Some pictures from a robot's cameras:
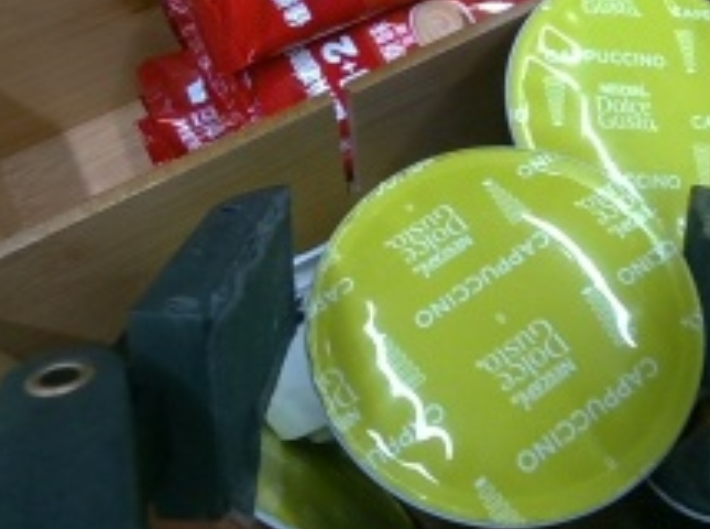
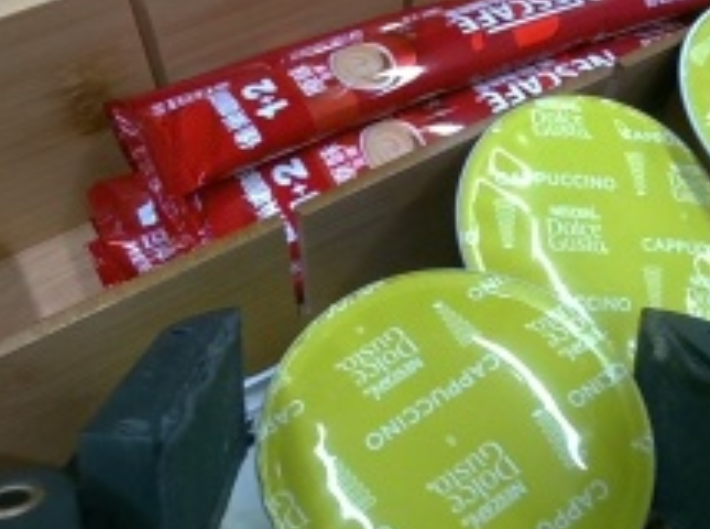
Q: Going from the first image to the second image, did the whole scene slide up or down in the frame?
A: down
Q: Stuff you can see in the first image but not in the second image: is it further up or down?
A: down
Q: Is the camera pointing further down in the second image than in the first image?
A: no
